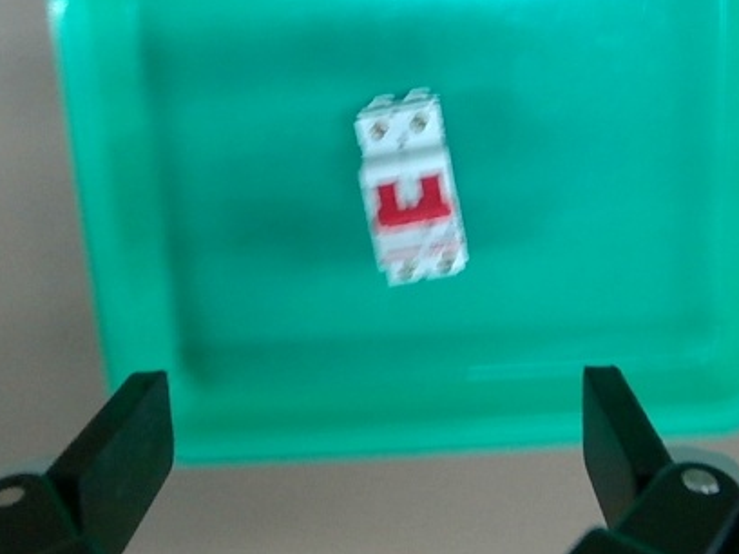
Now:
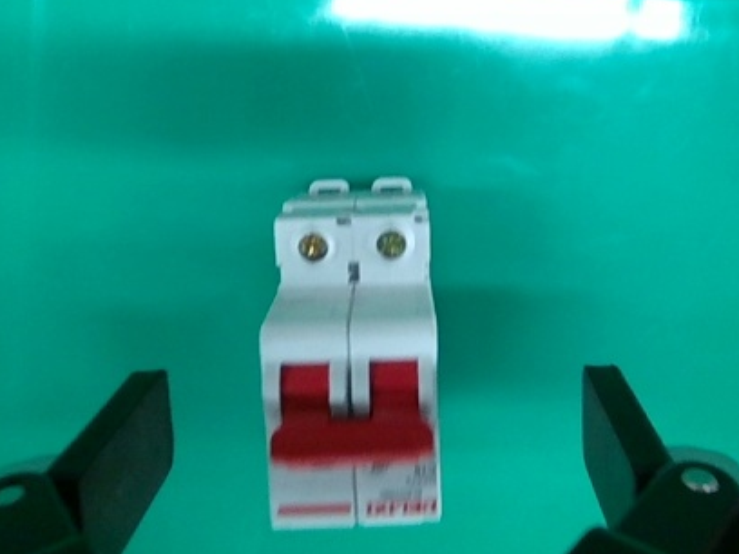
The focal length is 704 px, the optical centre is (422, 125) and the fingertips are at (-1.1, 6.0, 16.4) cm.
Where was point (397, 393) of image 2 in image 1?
[432, 191]
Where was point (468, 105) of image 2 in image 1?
[455, 40]
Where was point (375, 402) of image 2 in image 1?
[421, 197]
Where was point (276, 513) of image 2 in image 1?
[382, 258]
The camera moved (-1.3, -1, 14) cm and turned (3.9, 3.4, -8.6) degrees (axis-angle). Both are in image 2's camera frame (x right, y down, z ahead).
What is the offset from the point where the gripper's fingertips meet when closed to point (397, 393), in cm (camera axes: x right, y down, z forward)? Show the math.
Match in image 1: (432, 191)
Lens distortion: small
Without the rotation = (432, 191) rotated by (-3.9, -3.4, 8.6) degrees = (377, 237)
Disparity in y = 237 - 393 = -156 px
Pixels from centre = 237 - 125 = 112 px
Depth = (focal length * move down - pixels from centre * move ahead) / disparity = (704 * (-1) - 112 * 14) / (-156) = (-704 - 1568) / (-156) = -2272 / (-156) = 14.6 cm
Right of the camera = (x - centre x) * depth / focal length = (397 - 422) * 14.6 / 704 = -0.5 cm
Down from the camera = (y - centre y) * depth / focal length = (393 - 125) * 14.6 / 704 = 5.6 cm
From the fingertips = (right, down, depth) - fingertips = (-0.5, 5.6, 14.6) - (-1.1, 6.0, 16.4) = (0.6, -0.4, -1.8) cm
If I closed now, would that point be between the fingertips? yes
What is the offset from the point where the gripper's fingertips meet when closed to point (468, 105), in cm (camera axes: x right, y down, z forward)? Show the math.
Match in image 1: (455, 40)
Lens distortion: small
Without the rotation = (455, 40) rotated by (-3.9, -3.4, 8.6) degrees = (422, 91)
Disparity in x = 422 - 468 = -46 px
Pixels from centre = 422 - 422 = 0 px
Depth = (focal length * move right - pixels from centre * move ahead) / disparity = (704 * (-1.3) - 0 * 14) / (-46) = (-915.2 - 0) / (-46) = -915.2 / (-46) = 19.9 cm
Right of the camera = (x - centre x) * depth / focal length = (468 - 422) * 19.9 / 704 = 1.3 cm
Down from the camera = (y - centre y) * depth / focal length = (105 - 125) * 19.9 / 704 = -0.6 cm
From the fingertips = (right, down, depth) - fingertips = (1.3, -0.6, 19.9) - (-1.1, 6.0, 16.4) = (2.4, -6.6, 3.5) cm
If I closed now, would that point be between the fingertips? no
